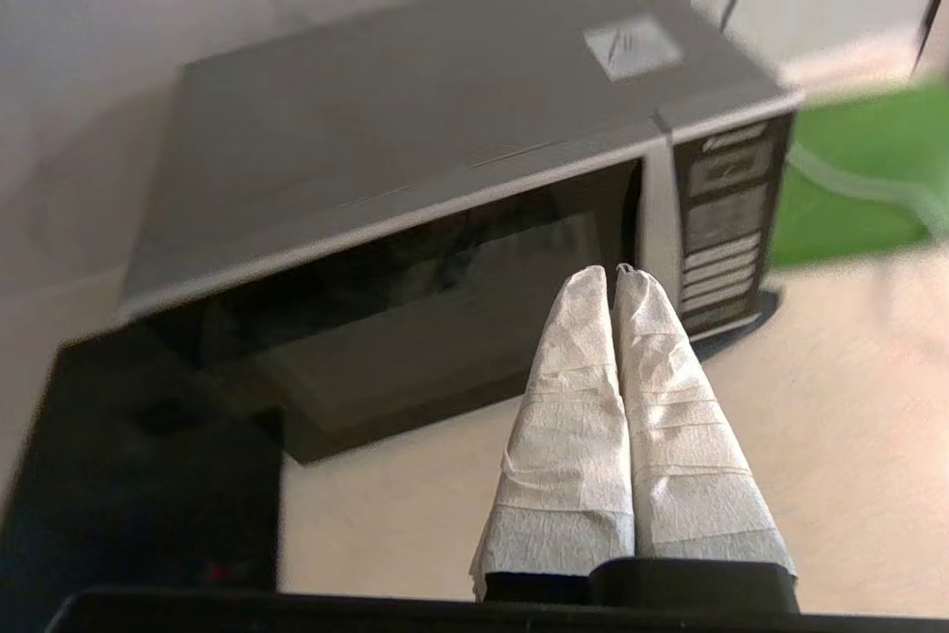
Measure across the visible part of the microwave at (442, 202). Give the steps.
Actual size ≈ 47.0 cm
Edges: (122, 303), (794, 92)
Size in the image = √((794 - 122)² + (303 - 92)²) = 704 px
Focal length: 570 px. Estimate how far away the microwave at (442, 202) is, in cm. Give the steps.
Distance from the camera = focal length · actual size / size in the image = 570 · 47.0 / 704 = 38.1 cm
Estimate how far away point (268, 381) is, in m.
0.462
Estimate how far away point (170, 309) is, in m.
0.375
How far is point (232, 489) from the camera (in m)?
0.573
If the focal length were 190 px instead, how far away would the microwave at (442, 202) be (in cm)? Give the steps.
Distance from the camera = focal length · actual size / size in the image = 190 · 47.0 / 704 = 12.7 cm
